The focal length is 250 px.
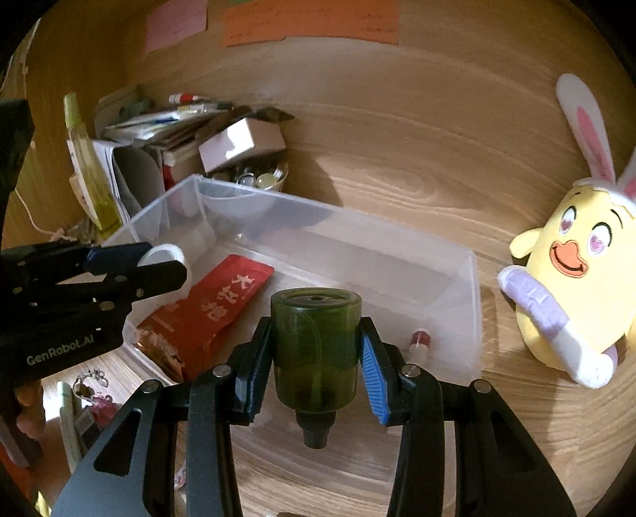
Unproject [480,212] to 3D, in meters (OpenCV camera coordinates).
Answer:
(0.190, -0.059, 0.227)

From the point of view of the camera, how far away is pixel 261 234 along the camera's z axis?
22.4cm

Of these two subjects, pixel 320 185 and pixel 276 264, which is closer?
pixel 276 264

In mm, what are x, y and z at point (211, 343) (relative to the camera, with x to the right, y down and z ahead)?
(-70, 54, 153)

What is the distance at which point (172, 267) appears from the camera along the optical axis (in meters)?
0.130

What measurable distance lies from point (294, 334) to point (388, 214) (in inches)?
8.94

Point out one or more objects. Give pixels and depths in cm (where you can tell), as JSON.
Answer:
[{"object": "clear plastic bin", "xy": [475, 302]}, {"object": "red packet", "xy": [215, 310], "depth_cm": 17.9}, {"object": "dark green bottle", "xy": [316, 350], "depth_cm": 9.4}, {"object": "small red-capped tube", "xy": [419, 344], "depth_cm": 16.3}]

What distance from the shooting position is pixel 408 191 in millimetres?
253

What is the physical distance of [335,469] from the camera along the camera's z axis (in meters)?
0.115

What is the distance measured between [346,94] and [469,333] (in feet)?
0.788

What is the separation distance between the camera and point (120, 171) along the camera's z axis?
0.181m

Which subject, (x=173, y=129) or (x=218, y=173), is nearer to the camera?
(x=173, y=129)

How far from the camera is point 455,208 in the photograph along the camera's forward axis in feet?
0.787

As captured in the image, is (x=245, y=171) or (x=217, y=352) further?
(x=245, y=171)

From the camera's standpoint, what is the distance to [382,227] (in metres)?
0.168

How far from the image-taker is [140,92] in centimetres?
27.5

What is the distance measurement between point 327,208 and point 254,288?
0.090 metres

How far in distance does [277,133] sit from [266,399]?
0.266m
